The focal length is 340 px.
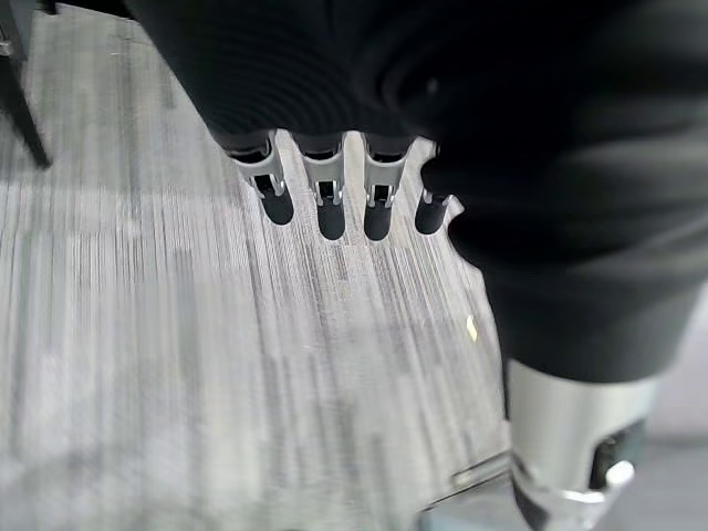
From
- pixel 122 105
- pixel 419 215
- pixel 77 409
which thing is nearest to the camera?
pixel 419 215

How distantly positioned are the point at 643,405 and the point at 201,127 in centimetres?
79.9

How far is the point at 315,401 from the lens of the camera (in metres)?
0.630

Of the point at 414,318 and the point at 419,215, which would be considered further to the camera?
the point at 414,318

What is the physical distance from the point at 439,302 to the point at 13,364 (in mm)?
756

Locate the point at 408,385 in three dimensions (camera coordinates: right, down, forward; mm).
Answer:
(96, 208, 721)

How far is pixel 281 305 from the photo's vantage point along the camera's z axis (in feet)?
2.141

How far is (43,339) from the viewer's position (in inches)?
19.37

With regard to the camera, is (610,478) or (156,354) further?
(156,354)

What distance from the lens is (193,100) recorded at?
7.5 centimetres

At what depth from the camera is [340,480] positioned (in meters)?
0.607

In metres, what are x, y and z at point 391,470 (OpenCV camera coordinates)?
(0.053, 0.348, 0.651)

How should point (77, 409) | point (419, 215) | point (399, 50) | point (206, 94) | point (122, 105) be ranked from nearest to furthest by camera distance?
point (399, 50)
point (206, 94)
point (419, 215)
point (77, 409)
point (122, 105)

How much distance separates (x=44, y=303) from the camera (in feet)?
1.652

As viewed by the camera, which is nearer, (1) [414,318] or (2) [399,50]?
(2) [399,50]

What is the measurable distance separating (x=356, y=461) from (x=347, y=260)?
1.292 feet

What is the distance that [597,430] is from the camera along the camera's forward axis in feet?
0.201

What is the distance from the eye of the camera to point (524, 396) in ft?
0.221

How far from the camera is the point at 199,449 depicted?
1.758ft

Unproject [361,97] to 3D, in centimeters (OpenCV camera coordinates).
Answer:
(0.0, -3.3, 6.0)

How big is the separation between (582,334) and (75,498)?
64.9 centimetres

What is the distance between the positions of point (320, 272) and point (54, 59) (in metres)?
0.603

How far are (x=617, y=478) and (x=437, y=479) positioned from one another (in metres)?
0.717
